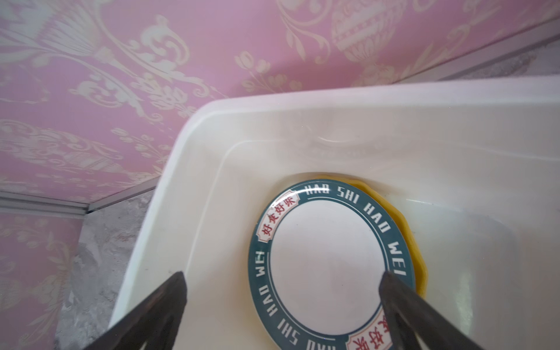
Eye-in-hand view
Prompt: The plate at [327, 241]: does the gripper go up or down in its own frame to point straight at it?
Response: Down

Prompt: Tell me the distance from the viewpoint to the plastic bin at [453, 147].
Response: Approx. 12.8 centimeters

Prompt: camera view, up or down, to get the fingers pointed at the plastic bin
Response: Up

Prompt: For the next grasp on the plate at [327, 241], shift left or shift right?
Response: Right

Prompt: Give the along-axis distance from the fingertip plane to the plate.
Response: Approx. 11.6 centimeters

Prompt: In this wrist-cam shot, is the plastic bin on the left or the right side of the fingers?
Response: Right

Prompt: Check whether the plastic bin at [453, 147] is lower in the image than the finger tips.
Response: No

